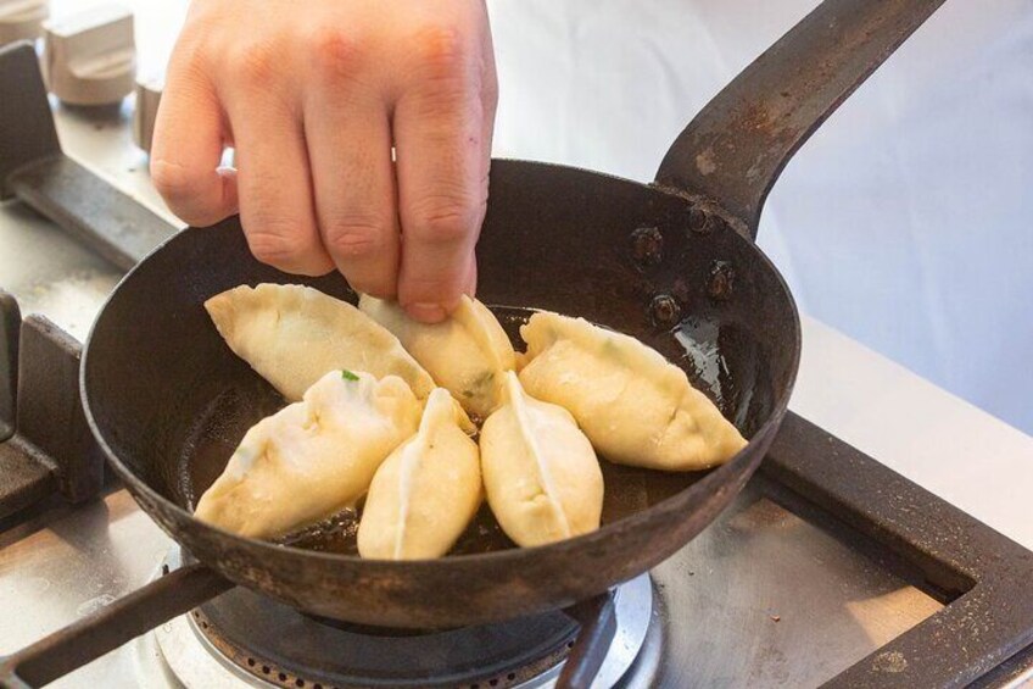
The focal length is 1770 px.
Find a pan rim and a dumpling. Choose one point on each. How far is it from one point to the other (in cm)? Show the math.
Pan rim: at (450, 559), depth ≈ 45.2 cm
Dumpling: at (307, 337), depth ≈ 61.2 cm
Difference in the image plane ≈ 7.9 cm
Depth difference = 61.2 - 45.2 = 16.0 cm
Straight-line distance = sqrt(difference in the image plane^2 + depth difference^2) = sqrt(7.9^2 + 16.0^2) = 17.8 cm
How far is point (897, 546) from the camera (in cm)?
59.4
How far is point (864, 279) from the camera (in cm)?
81.2
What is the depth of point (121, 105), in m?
0.882
